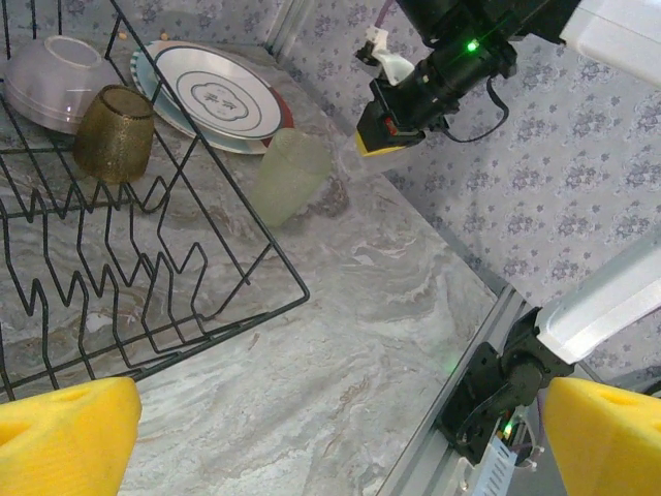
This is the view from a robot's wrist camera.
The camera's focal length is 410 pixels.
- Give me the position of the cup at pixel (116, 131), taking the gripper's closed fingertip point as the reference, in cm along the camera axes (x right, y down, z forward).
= (-21.3, -14.8, 29.6)
